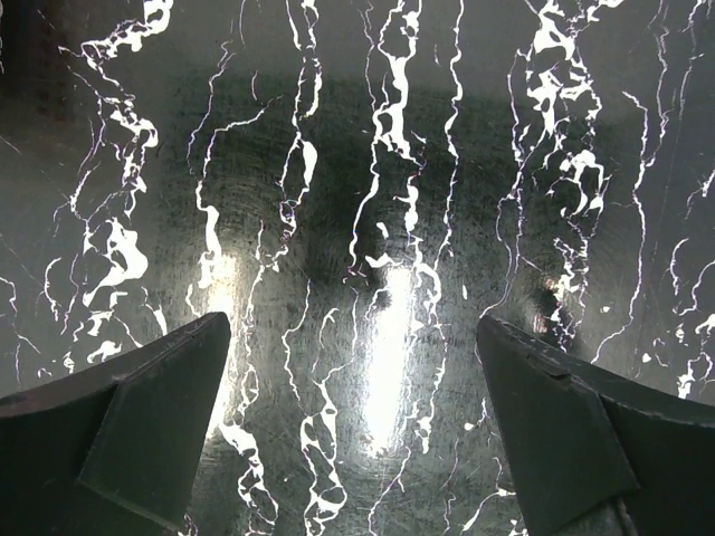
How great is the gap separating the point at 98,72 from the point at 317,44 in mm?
133

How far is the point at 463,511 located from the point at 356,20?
33.9 cm

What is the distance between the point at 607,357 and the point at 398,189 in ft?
0.622

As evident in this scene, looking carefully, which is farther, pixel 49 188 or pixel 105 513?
pixel 49 188

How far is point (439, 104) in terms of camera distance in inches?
10.91

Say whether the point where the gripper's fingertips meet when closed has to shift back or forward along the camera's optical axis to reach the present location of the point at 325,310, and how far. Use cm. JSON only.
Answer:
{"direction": "forward", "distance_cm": 13.7}

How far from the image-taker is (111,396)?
8.0 centimetres

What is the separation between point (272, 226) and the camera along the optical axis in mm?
277

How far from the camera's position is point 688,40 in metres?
0.285

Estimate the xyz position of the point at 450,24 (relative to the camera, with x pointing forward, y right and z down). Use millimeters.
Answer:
(272, 58, -157)

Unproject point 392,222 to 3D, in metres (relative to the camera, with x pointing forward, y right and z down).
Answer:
(0.283, 0.022, -0.032)

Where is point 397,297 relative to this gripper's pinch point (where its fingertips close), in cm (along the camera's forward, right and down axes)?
(13.9, 2.7, -0.2)

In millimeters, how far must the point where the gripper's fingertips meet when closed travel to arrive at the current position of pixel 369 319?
140

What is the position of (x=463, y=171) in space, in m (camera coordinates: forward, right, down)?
(0.283, 0.068, -0.066)

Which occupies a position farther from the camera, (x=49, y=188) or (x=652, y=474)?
(x=49, y=188)

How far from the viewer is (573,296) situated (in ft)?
0.976

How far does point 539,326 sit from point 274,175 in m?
0.204

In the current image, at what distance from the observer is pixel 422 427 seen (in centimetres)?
30.0

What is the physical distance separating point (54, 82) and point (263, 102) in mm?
124

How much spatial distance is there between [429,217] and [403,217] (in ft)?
0.056

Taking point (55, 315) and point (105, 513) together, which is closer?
point (105, 513)

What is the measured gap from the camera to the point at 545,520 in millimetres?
99

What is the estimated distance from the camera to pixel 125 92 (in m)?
0.262

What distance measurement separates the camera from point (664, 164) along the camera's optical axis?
0.960ft

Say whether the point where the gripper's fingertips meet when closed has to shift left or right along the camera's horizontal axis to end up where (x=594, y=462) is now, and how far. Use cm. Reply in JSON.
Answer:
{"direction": "right", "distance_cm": 4.5}
